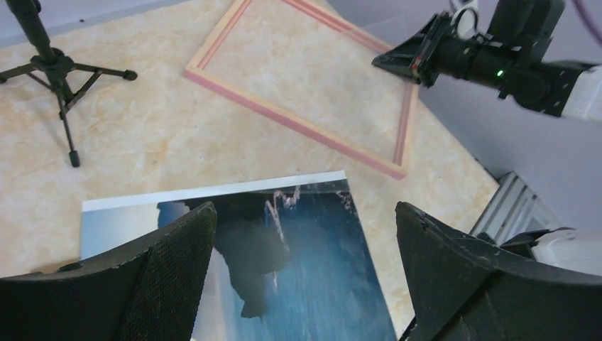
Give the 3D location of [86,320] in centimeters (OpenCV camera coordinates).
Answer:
(-4.4, 3.0, 6.1)

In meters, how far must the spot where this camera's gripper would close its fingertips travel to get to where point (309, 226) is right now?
0.34

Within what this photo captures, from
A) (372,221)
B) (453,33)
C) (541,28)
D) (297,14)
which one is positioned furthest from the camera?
(297,14)

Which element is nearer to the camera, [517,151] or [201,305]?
[201,305]

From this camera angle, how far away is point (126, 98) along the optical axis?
0.47m

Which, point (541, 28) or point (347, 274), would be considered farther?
point (347, 274)

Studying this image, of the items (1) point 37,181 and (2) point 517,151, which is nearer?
(1) point 37,181

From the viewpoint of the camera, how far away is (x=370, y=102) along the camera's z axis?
656 mm

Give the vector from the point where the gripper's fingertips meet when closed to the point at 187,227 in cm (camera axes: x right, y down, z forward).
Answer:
(-4.3, 0.2, -3.7)

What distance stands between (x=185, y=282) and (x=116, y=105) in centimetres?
45.1

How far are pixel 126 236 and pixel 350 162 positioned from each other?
375 mm

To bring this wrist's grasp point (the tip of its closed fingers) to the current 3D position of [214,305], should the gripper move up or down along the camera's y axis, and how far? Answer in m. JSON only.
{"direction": "down", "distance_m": 0.155}

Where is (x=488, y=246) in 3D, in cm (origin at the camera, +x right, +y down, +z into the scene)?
(5.5, 2.3, 9.2)

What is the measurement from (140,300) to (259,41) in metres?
0.61

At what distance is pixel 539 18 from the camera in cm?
36.2

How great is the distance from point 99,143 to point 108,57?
156 millimetres

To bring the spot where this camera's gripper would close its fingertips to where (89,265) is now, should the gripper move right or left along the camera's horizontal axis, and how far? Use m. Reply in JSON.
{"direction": "left", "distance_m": 0.054}

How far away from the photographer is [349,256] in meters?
0.49

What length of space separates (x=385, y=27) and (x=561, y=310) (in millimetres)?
814

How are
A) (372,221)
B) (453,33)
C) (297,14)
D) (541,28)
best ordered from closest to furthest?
(541,28) < (453,33) < (372,221) < (297,14)

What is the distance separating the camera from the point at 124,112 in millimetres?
462

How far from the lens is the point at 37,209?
0.37m

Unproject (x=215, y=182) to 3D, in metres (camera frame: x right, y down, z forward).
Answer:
(-0.138, 0.018, 0.466)

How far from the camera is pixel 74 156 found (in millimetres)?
400

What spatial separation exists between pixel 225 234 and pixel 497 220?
55.8 cm

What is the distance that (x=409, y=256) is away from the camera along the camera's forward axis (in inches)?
5.05

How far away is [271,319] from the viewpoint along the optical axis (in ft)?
1.35
